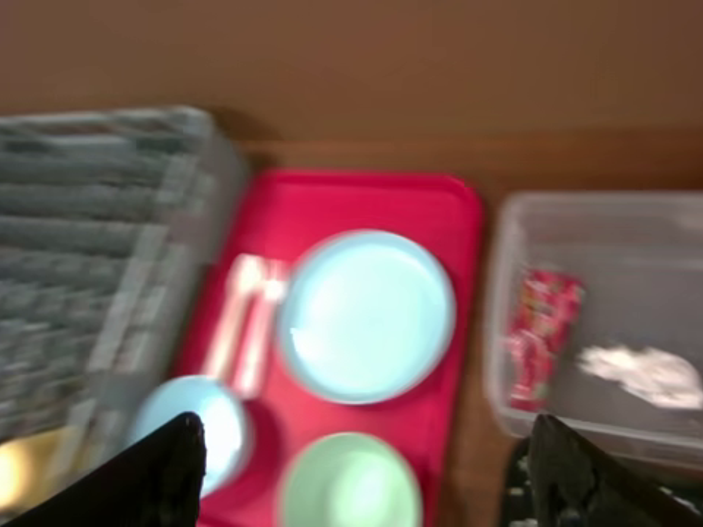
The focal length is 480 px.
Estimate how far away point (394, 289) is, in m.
0.51
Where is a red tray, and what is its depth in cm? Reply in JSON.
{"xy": [303, 205], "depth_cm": 59.4}
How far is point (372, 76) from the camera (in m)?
0.51
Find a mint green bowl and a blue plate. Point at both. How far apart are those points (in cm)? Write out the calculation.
Mint green bowl: at (349, 480), depth: about 44.0 cm
Blue plate: at (365, 324), depth: about 50.1 cm
Offset in the image plane: about 13.9 cm
Depth offset = 50.1 - 44.0 = 6.1 cm
Straight-line distance = sqrt(offset in the image plane^2 + depth offset^2) = sqrt(13.9^2 + 6.1^2) = 15.2 cm
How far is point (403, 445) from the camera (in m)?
0.44
